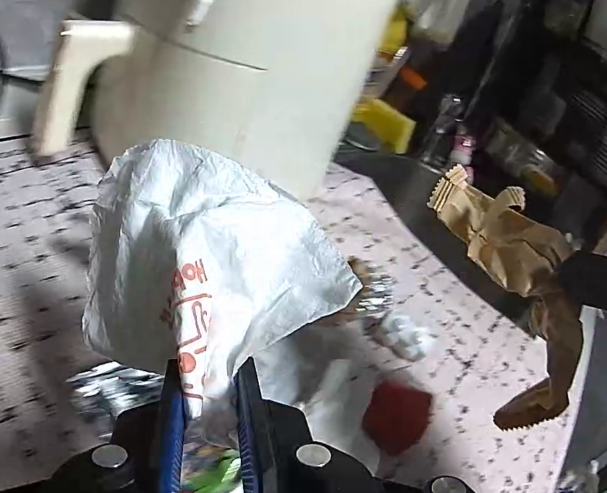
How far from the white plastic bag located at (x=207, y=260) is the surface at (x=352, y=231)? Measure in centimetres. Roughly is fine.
32
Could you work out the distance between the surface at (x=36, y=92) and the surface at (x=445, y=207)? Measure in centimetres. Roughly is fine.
39
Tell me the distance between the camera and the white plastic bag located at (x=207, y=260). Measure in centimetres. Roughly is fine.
11
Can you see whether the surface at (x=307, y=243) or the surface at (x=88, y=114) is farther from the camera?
surface at (x=88, y=114)
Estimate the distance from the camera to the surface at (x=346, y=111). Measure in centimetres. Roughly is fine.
37
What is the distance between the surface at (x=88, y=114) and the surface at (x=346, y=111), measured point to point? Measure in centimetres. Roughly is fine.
25
